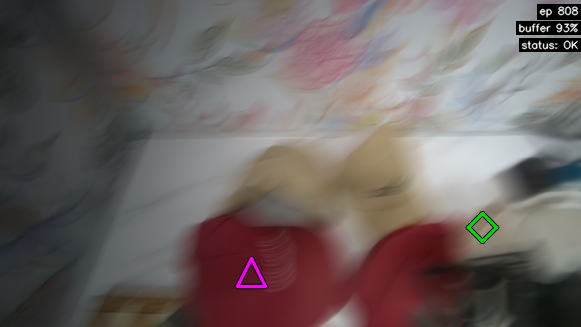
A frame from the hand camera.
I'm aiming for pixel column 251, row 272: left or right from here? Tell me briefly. Left.
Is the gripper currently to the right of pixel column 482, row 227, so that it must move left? no
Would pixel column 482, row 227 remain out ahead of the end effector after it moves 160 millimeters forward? yes
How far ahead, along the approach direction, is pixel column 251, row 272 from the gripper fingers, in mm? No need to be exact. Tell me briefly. 134 millimeters or so.
